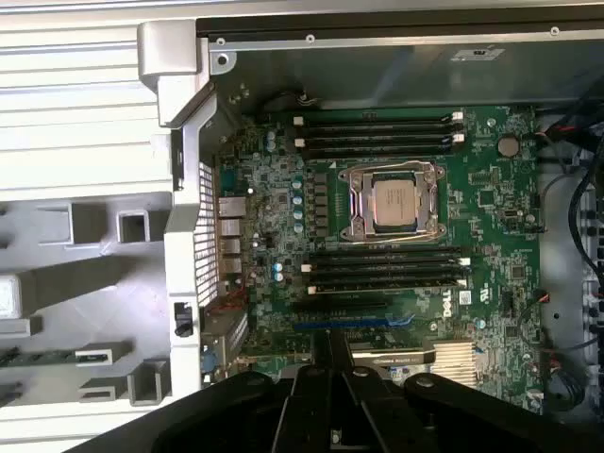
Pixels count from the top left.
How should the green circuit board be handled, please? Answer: Gently, by its edges, avoiding static
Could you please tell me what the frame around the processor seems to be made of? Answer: Silver-coloured metal
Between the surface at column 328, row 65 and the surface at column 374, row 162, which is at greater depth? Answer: the surface at column 374, row 162
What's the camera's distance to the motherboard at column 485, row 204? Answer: ~14.0 inches
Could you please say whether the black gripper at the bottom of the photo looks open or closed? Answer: It looks closed
